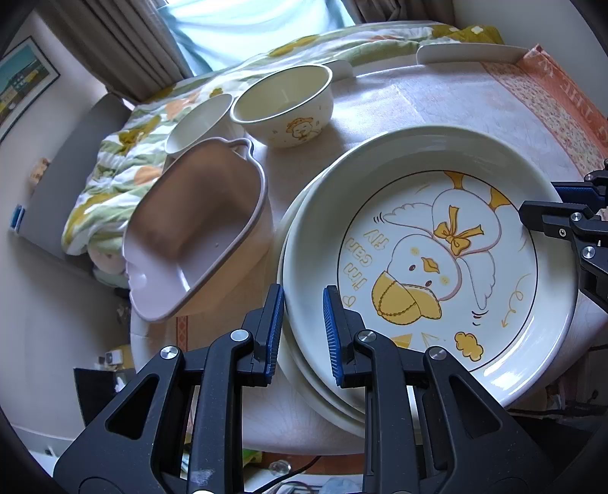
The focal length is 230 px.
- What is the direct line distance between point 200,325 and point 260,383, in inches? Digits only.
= 6.3
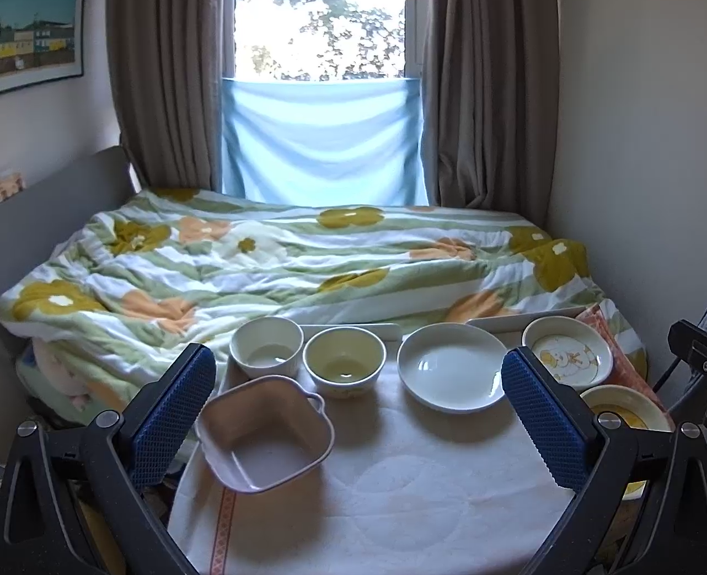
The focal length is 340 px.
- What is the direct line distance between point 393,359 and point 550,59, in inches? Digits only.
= 60.4
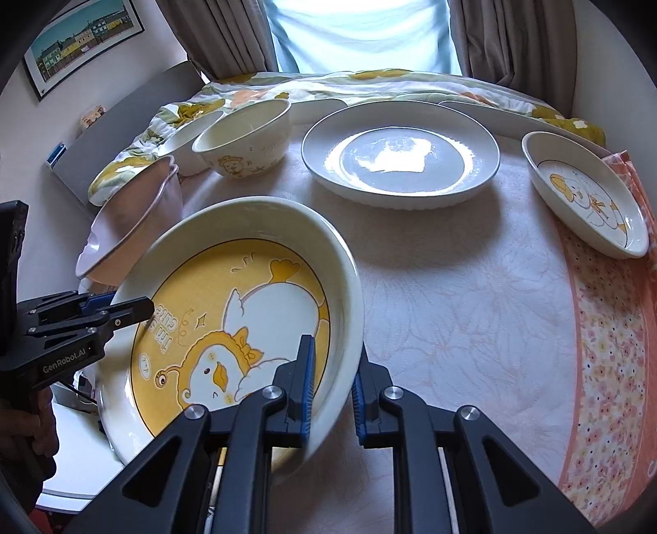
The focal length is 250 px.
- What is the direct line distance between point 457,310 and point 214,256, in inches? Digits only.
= 6.7
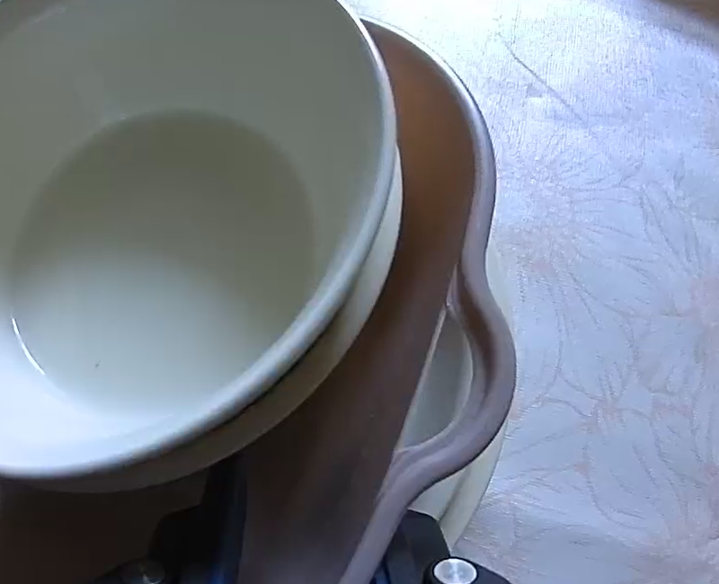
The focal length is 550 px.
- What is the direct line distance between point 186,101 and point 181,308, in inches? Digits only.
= 2.1
